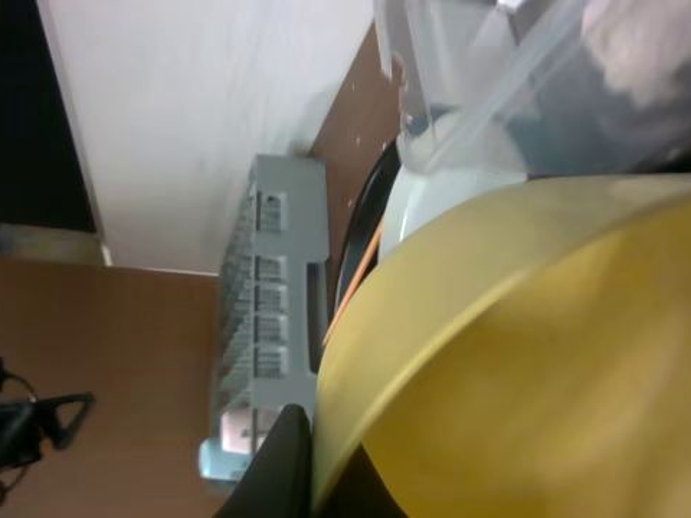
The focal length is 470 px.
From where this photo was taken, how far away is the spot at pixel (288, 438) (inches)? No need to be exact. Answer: 3 inches
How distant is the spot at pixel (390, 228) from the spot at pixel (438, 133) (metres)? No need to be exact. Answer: 0.22 metres
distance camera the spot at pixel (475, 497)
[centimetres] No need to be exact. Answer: 14 centimetres
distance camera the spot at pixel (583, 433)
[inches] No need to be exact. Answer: 5 inches
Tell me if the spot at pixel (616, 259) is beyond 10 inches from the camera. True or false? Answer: False
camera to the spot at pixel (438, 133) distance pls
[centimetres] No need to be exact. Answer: 19 centimetres
